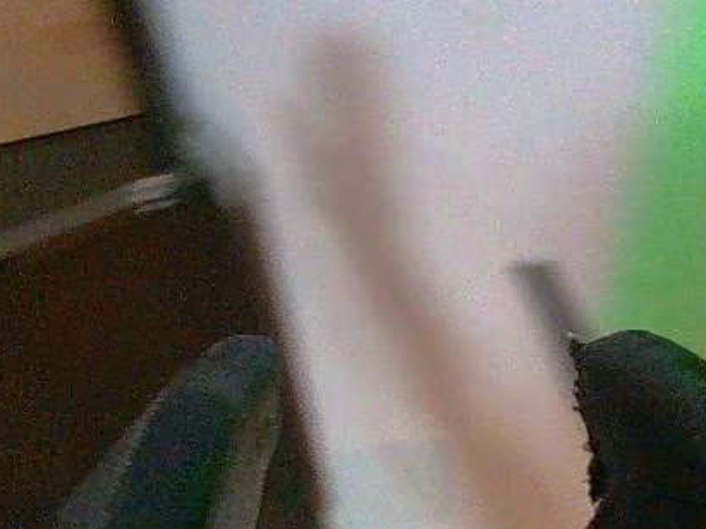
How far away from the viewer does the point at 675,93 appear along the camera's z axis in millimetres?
178

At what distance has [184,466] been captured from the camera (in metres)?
0.067

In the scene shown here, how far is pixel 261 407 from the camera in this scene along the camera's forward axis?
8.4cm

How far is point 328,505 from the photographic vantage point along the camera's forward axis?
834 mm

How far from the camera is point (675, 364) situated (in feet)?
0.273

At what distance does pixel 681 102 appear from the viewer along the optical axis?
17.8cm

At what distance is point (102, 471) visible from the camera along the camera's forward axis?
6.8 cm
